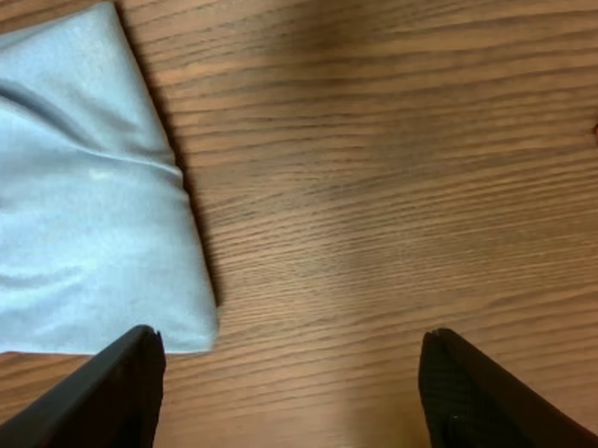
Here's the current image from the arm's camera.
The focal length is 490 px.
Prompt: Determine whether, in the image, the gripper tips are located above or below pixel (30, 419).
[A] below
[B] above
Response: [B]

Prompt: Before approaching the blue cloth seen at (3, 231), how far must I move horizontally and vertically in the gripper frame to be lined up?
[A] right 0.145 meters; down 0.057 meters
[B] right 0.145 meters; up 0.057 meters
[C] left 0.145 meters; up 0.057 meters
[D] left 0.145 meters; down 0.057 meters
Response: [D]

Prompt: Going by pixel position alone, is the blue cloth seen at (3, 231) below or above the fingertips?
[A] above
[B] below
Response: [A]

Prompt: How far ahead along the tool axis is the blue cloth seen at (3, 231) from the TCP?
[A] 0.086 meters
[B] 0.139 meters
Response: [B]

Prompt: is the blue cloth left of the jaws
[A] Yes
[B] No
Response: [A]

